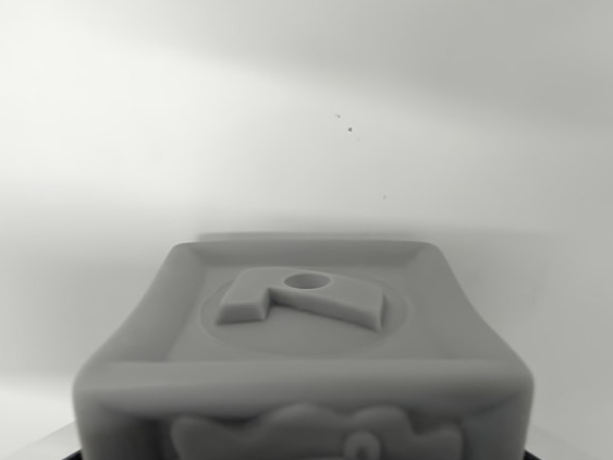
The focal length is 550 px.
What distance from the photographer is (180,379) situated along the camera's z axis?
0.068 meters

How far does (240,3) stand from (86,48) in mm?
31

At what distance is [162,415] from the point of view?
6.8 centimetres

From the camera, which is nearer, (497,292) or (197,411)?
(197,411)

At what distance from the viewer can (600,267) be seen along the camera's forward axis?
115 millimetres

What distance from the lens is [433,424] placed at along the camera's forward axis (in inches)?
2.75

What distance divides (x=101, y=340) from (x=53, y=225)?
27 millimetres

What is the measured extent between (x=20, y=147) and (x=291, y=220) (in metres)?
0.056

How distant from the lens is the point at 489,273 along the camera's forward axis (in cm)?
11.7

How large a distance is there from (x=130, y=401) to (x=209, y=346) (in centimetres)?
1.4

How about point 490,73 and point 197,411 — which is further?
point 490,73

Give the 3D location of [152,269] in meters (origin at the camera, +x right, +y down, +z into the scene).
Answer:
(-0.033, 0.009, 0.119)

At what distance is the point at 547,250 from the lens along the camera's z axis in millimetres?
115

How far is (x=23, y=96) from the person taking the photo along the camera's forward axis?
11.0 cm

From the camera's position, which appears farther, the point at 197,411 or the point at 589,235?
the point at 589,235

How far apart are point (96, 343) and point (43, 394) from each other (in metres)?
0.019

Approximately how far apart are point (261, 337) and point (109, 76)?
0.062m

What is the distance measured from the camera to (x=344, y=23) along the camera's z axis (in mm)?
104

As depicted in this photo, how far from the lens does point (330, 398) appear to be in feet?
0.221

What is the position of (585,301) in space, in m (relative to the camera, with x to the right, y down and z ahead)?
(0.060, 0.015, 0.118)

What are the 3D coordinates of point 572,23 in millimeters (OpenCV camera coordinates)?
(49, -38, 103)
